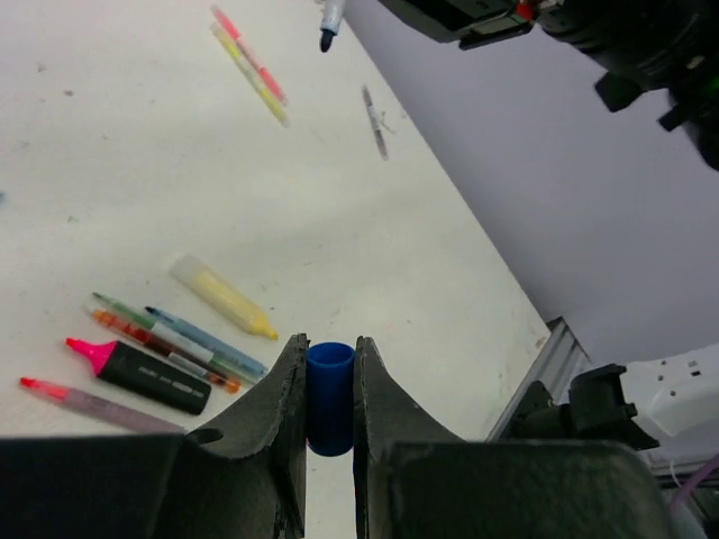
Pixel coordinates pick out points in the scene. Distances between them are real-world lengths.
Query: dist point (291,87) to point (478,183)? Roughly is fine.
Result: 372 millimeters.
Query: Range to point (478,183)? Roughly is fine.
Result: 784 millimeters.
Query: Who's closer to the camera, point (291,87) or point (46,60)?
Result: Point (46,60).
Query: How far away from the viewer does point (534,222) sit? Roughly is fine.
Result: 750 millimeters.
Query: Give the depth of point (229,226) relative to the camera. Roughly is fine.
Result: 411 millimeters.
Query: how far away is point (564,273) from the camera in this shot
Roughly is fine.
Result: 745 millimeters.
Query: Can you tell how far point (7,229) is from the camera? Roughly is fine.
Result: 291 millimeters.
